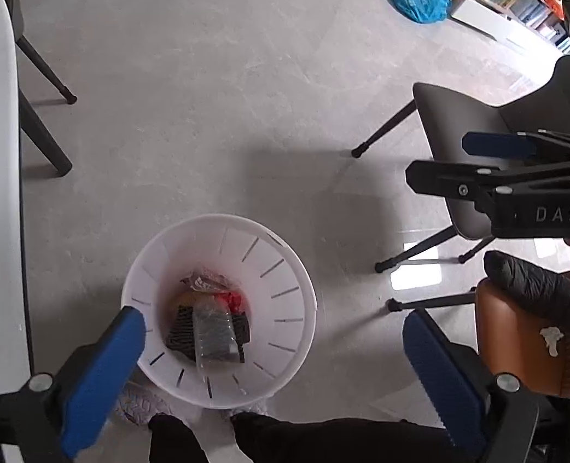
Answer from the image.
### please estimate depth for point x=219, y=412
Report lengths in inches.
approx. 32.6in

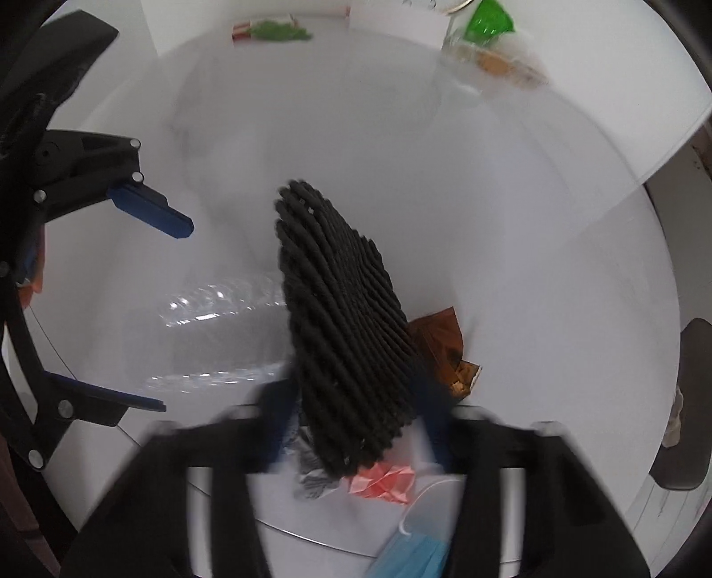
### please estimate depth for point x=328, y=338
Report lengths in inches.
approx. 3.8in

